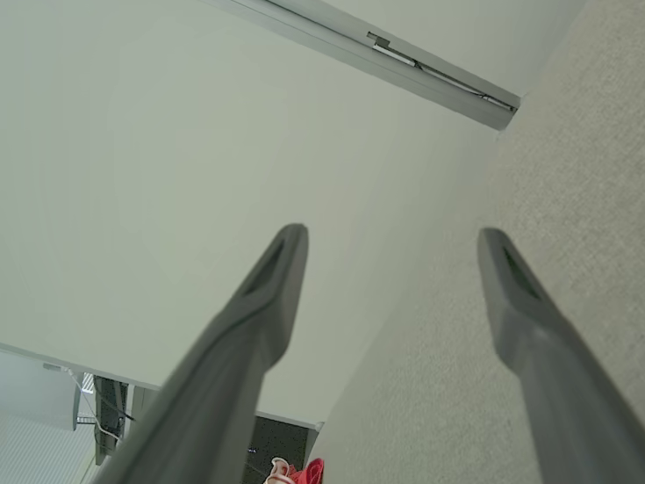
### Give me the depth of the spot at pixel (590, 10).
11.6 in

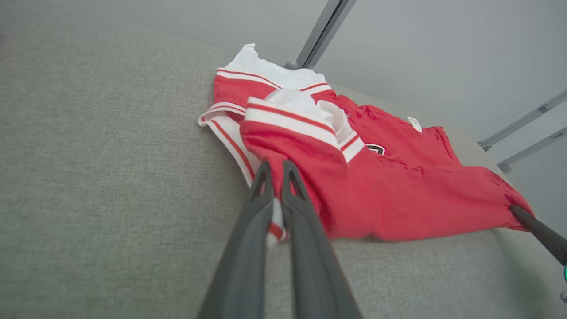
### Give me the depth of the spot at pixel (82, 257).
4.4 in

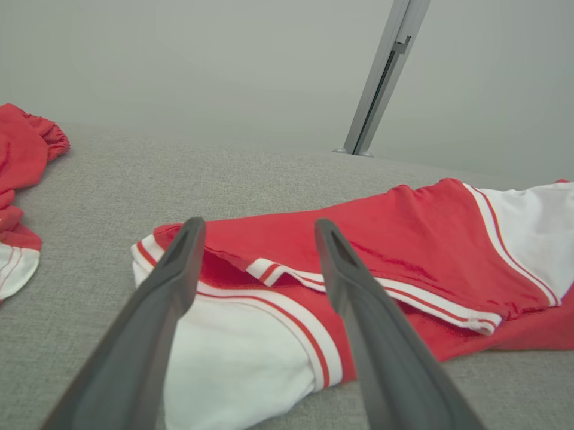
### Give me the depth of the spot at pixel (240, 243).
7.2 in

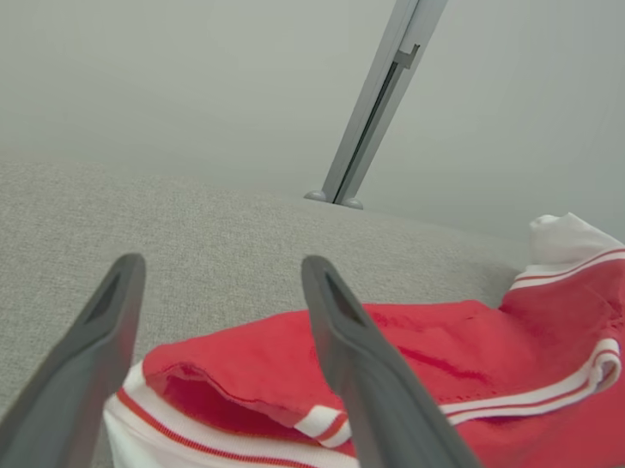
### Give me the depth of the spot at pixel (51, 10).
20.9 in

